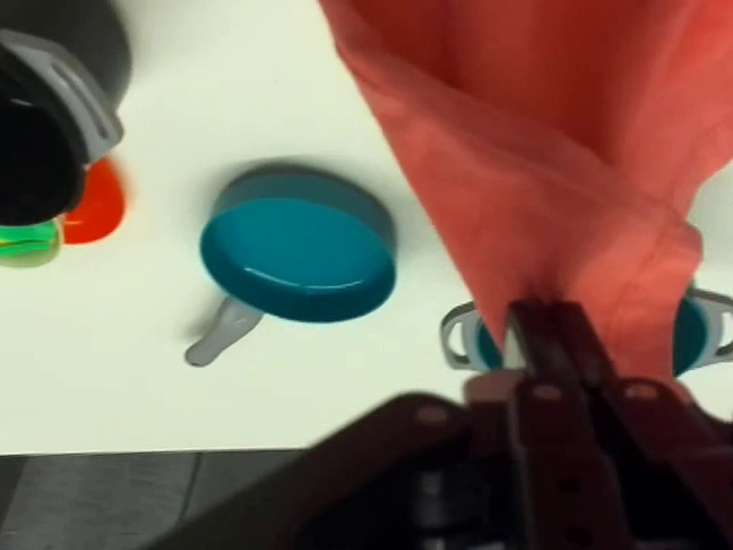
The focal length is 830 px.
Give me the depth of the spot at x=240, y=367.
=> 0.637 m
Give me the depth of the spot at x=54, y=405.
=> 0.721 m
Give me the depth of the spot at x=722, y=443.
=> 0.110 m
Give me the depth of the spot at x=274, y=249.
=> 0.511 m
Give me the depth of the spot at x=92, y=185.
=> 0.467 m
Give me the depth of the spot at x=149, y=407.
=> 0.704 m
